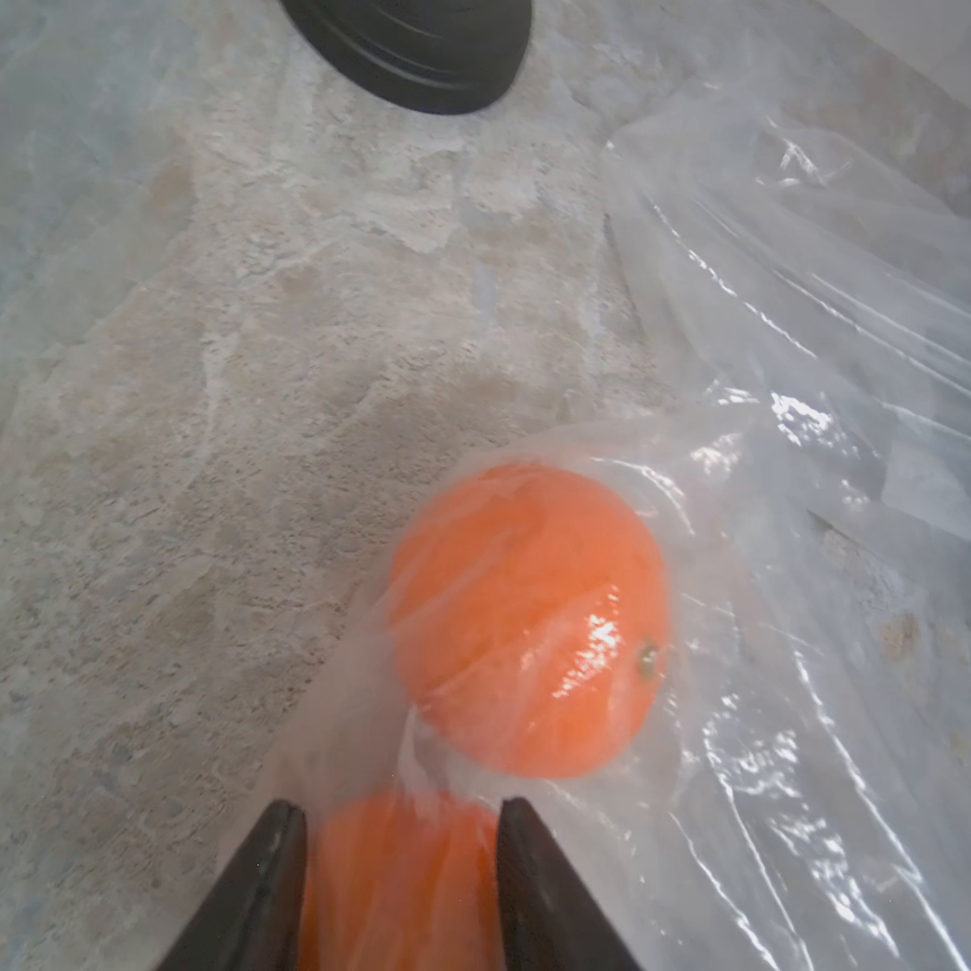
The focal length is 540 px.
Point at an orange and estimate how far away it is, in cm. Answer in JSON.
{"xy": [356, 928], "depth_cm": 7.5}
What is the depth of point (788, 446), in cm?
23.9
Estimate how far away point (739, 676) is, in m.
0.200
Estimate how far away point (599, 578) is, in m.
0.124
